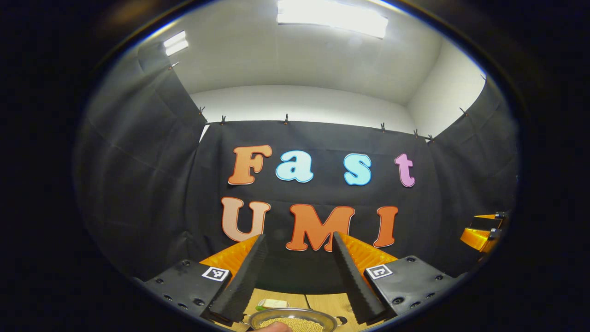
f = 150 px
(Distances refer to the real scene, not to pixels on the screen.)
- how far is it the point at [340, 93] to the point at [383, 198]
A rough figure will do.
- 6 feet
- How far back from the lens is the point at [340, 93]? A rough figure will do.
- 6 feet
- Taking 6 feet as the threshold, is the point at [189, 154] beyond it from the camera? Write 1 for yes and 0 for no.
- 0
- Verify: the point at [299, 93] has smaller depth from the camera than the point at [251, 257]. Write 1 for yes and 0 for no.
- 0
